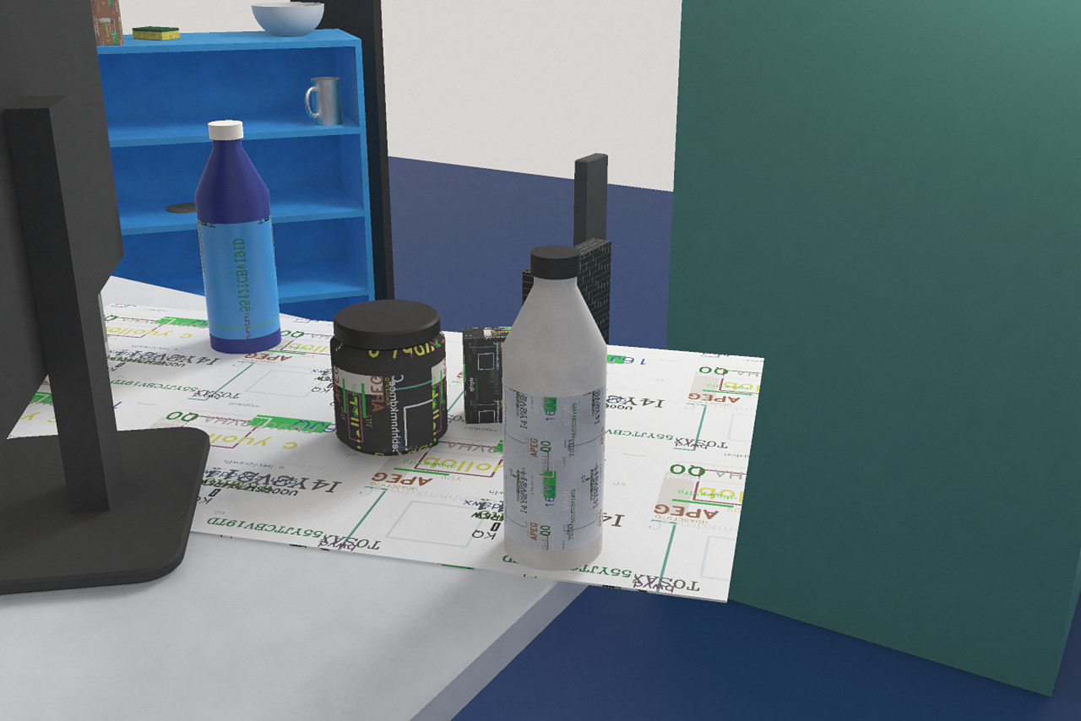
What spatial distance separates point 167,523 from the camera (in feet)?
2.47

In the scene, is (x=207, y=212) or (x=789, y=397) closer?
(x=207, y=212)

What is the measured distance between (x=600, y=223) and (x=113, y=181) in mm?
1987

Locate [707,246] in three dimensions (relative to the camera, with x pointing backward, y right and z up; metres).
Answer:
(-2.027, 0.298, 0.203)

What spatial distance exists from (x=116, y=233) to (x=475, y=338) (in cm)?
33.2

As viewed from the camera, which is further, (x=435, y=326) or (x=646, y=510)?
(x=435, y=326)

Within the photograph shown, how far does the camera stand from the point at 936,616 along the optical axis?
2.02 metres

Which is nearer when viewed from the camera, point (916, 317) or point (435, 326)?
point (435, 326)

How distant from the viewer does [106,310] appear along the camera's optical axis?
120.0cm

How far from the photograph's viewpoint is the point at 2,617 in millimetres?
671

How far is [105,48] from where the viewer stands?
7.896ft

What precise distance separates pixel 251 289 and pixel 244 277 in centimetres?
1.3

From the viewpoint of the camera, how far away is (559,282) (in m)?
0.67

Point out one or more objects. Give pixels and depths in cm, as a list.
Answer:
- bottle (236, 247): 104.2 cm

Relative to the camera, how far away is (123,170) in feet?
9.11

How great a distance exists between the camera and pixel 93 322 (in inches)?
29.66

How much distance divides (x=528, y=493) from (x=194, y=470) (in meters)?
0.27

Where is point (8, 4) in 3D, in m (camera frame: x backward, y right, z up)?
(-0.695, -0.326, 0.218)
